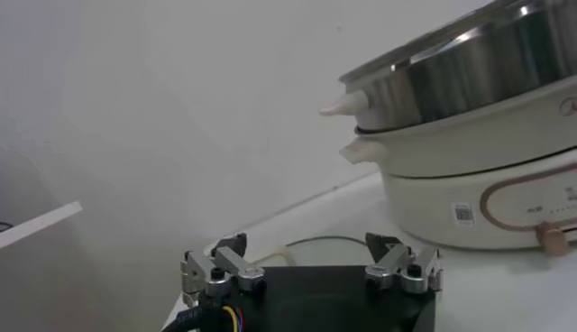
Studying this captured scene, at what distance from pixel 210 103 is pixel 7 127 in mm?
418

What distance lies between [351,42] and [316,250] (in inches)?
17.63

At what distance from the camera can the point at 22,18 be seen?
57.6 centimetres

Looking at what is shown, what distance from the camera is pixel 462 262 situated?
29.7 centimetres

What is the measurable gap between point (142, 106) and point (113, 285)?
0.427 m

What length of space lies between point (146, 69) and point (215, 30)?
165mm

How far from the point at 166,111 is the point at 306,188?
35.1cm

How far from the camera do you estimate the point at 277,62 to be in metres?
0.633

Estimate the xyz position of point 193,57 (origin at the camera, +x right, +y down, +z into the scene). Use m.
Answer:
(-0.199, -0.236, 0.617)

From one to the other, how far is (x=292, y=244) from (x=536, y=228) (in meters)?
0.321

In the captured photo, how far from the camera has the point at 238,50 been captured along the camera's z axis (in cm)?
62.2

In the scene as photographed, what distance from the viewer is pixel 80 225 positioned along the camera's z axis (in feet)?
2.179

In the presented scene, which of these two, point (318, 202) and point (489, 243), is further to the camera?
point (318, 202)

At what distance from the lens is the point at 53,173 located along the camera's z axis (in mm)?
637

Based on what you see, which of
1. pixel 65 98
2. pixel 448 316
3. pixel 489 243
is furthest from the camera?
pixel 65 98

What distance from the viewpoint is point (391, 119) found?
11.67 inches

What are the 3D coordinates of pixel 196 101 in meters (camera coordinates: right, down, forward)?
(-0.198, -0.148, 0.635)

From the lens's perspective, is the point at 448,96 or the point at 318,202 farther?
the point at 318,202

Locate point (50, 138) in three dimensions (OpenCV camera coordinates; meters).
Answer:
(-0.503, -0.069, 0.623)

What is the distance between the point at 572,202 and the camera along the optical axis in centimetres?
24.1

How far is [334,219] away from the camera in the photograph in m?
0.527

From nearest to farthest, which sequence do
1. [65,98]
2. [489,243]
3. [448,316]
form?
[448,316] < [489,243] < [65,98]

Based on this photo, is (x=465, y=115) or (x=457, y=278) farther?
(x=457, y=278)
